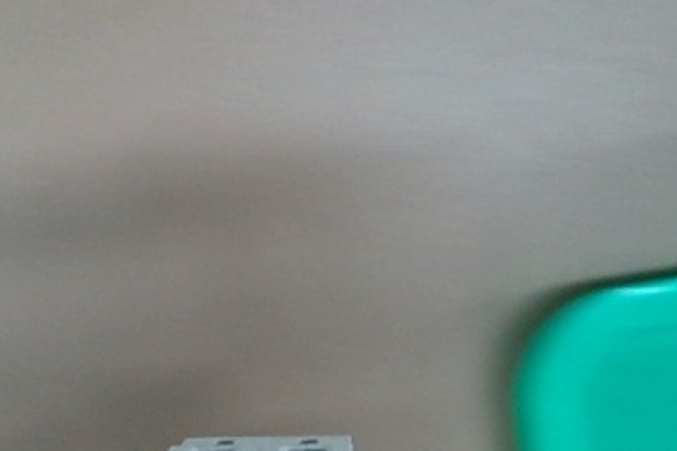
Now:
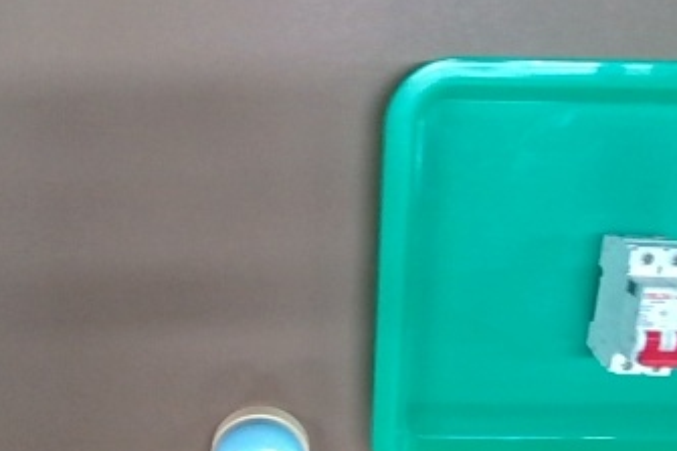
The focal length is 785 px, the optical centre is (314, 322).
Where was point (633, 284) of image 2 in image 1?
out of view
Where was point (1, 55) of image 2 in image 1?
out of view
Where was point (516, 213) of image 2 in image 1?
out of view
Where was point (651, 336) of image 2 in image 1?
out of view
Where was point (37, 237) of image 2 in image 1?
out of view
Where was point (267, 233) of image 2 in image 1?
out of view
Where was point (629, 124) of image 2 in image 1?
out of view
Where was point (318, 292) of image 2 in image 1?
out of view
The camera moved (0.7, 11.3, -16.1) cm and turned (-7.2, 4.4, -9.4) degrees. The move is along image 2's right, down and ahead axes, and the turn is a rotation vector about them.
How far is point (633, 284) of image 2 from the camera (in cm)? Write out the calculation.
Match in image 1: out of view, so can't triangulate
Depth by eye: about 42.9 cm
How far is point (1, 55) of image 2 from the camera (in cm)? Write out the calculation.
Match in image 1: out of view, so can't triangulate
Depth by eye: about 43.2 cm
